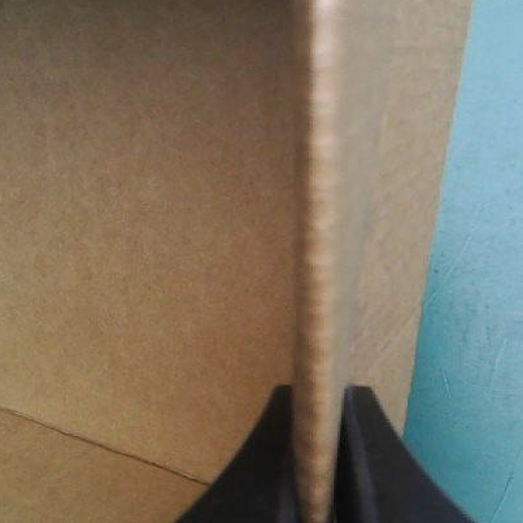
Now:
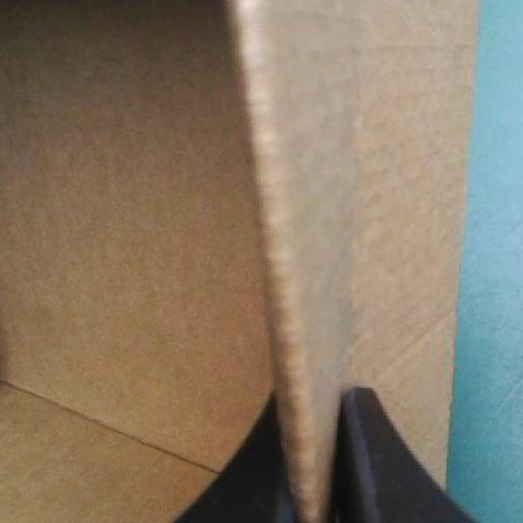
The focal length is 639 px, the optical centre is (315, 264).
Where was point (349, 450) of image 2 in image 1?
on the gripper
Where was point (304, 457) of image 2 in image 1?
moved
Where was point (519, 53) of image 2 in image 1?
out of view
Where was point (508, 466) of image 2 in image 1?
[424, 375]
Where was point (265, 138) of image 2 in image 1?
moved
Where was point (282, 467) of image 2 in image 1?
on the gripper
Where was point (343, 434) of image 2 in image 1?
on the gripper
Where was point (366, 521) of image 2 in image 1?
on the gripper
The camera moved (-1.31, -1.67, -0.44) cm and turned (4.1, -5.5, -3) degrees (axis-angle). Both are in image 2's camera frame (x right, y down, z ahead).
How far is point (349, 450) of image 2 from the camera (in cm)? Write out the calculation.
In image 1: it moves with the camera, so can't triangulate
Estimated depth ≈ 9.4 cm
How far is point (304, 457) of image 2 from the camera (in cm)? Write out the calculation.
In image 1: it moved, so can't triangulate
Estimated depth ≈ 9.2 cm
